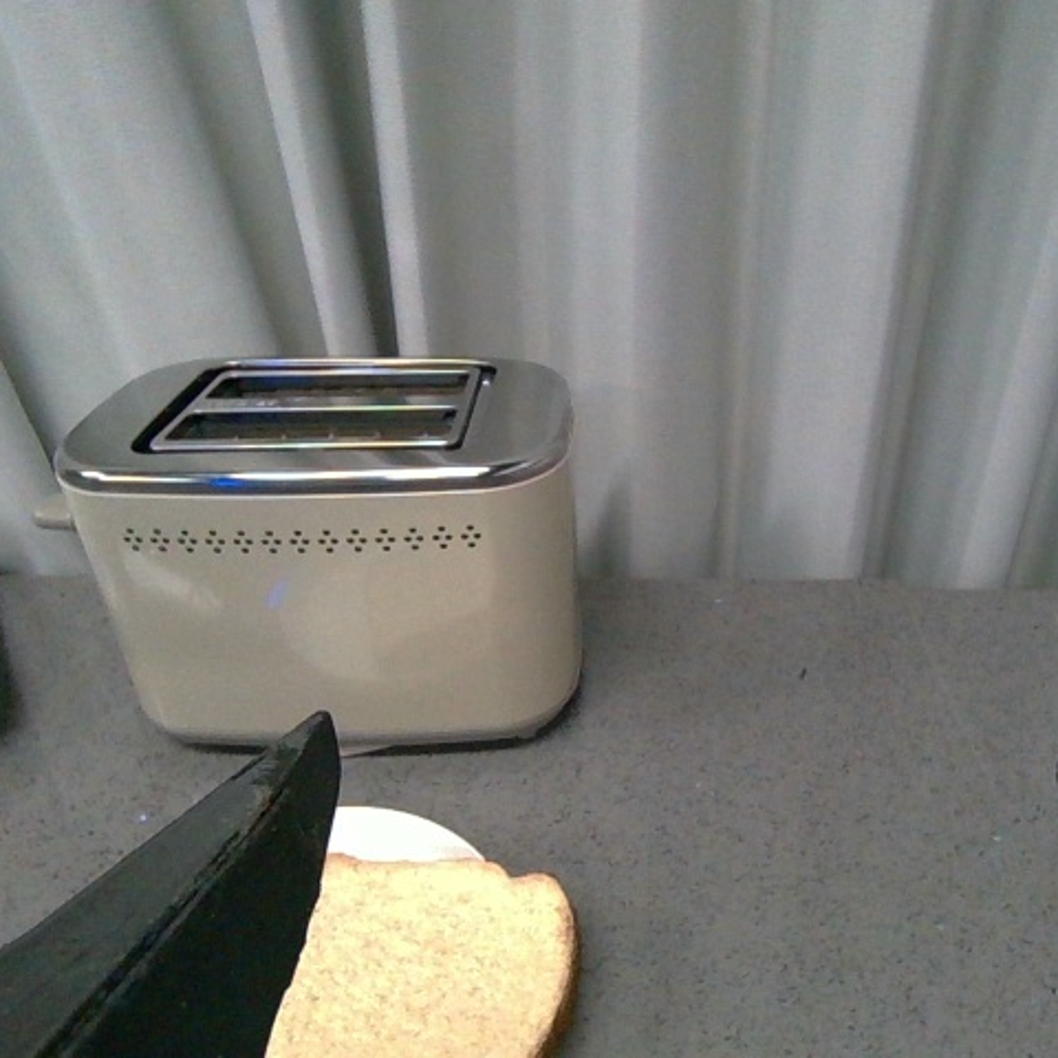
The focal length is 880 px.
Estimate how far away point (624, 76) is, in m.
0.486
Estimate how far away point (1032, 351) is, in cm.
55.0
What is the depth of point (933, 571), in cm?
66.0
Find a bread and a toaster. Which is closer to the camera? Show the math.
Bread: pixel (428, 959), depth ≈ 35.6 cm
Toaster: pixel (316, 534), depth ≈ 40.7 cm
Compare the depths: 35.6 < 40.7
Closer: bread
